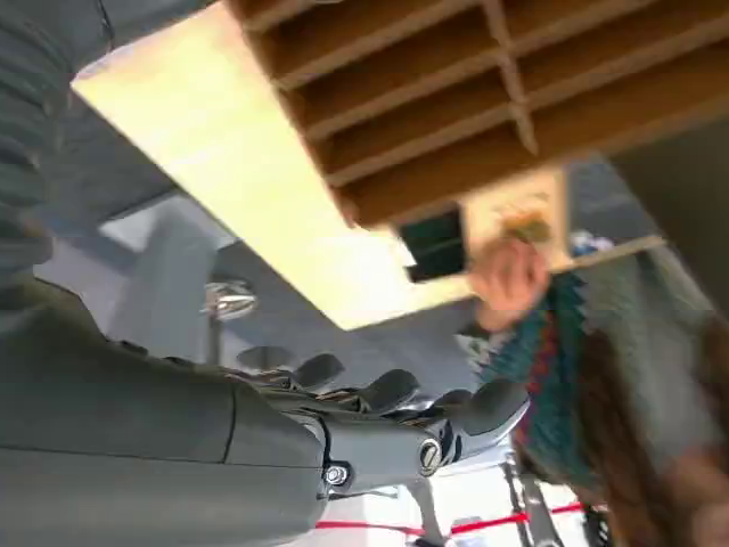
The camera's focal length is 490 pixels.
**Question:** Is the point at column 508, row 282 located more distant from the camera compared to the point at column 620, row 160?
**Answer:** yes

**Question:** So how far away from us is the point at column 555, row 439 in this picture?
**Answer:** In this image, the depth of the point at column 555, row 439 is roughly 72.6cm.

**Question:** Guess how far the point at column 630, row 172 is from the lens.
**Answer:** From the viewpoint of this photo, the point at column 630, row 172 is 26.0cm away.

**Question:** Give me the depth of the point at column 547, row 527.
**Answer:** Relative to the camera, the point at column 547, row 527 sits at a depth of 170.1cm.

**Question:** Okay, the point at column 601, row 393 versus the point at column 524, row 250: which one's closer to the camera?
**Answer:** From the camera's viewpoint, the closer of the point at column 601, row 393 and the point at column 524, row 250 is the point at column 524, row 250.

**Question:** What's the distance between the point at column 555, row 439 and the point at column 601, row 393?
**Answer:** The distance separating the point at column 555, row 439 and the point at column 601, row 393 is roughly 9.9cm.

